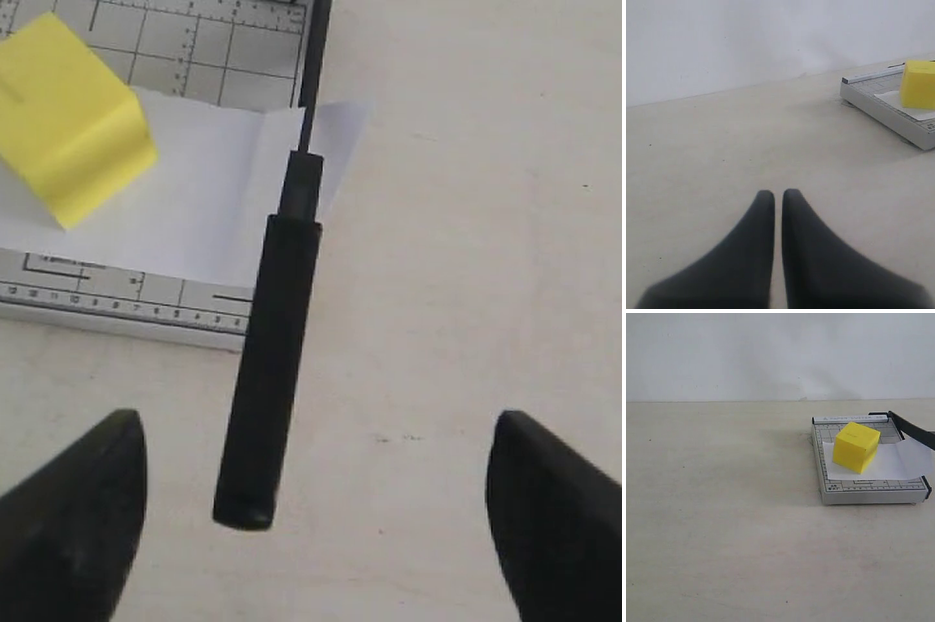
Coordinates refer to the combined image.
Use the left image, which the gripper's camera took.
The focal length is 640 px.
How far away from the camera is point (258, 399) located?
0.636 feet

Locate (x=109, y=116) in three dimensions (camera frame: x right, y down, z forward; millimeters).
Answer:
(-89, -86, 282)

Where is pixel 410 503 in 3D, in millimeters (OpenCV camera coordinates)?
(52, 100, 341)

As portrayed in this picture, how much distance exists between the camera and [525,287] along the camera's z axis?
375 mm

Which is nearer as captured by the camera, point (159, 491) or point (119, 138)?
point (119, 138)

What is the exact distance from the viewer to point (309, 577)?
0.330m

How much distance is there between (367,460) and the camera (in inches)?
13.59

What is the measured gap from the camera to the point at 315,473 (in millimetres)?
342

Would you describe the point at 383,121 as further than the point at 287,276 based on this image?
Yes

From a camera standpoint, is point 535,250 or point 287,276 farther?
point 535,250

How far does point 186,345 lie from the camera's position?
354mm

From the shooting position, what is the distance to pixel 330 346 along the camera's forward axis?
359 mm

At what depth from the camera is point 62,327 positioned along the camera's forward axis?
352mm

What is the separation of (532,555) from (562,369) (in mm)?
283

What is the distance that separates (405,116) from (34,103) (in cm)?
21.9

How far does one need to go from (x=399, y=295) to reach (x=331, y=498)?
4.61 inches

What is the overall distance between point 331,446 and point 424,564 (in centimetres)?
7.4
